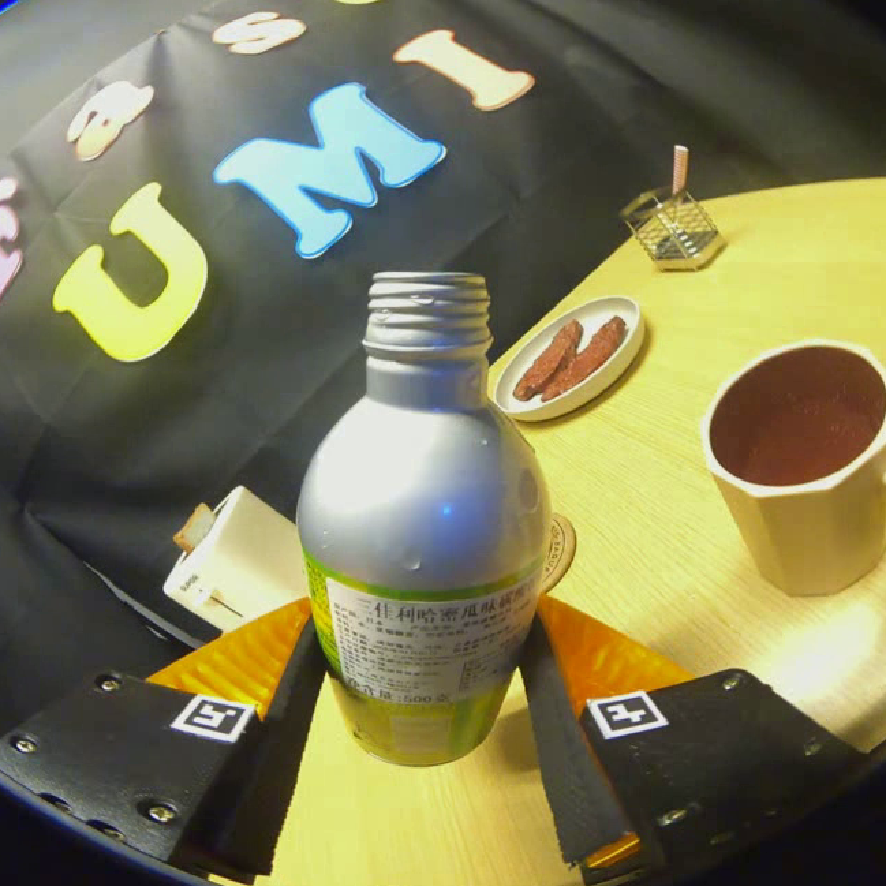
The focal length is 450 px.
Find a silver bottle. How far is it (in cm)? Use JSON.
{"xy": [426, 512], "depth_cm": 8.5}
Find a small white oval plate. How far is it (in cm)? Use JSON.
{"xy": [523, 361], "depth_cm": 57.2}
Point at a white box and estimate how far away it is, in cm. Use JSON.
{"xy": [232, 556], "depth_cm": 40.7}
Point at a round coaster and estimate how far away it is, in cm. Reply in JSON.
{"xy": [561, 553], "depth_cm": 30.7}
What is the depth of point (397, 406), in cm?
9.4
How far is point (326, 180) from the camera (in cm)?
64.0
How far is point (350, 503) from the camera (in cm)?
8.9
